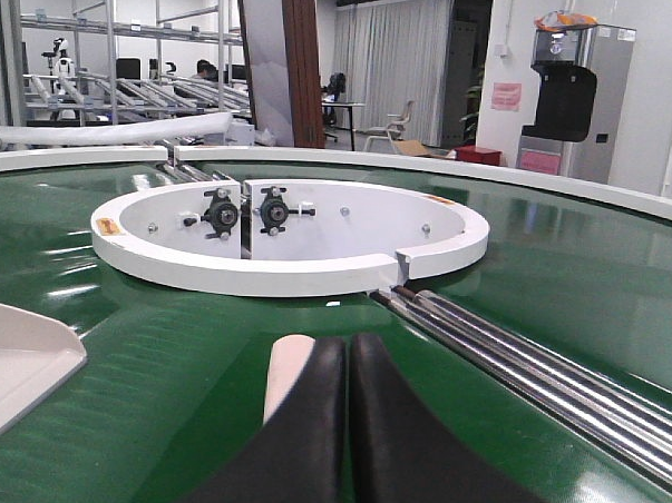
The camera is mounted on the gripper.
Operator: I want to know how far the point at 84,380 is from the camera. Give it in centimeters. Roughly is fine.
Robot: 47 cm.
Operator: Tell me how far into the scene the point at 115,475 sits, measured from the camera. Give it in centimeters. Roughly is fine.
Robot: 37 cm.
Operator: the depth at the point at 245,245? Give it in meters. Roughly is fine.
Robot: 1.16 m.
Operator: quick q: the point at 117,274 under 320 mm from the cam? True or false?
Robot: False.
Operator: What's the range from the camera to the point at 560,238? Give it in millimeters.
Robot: 1000 mm.
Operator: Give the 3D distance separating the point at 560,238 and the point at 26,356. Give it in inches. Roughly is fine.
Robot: 34 in.
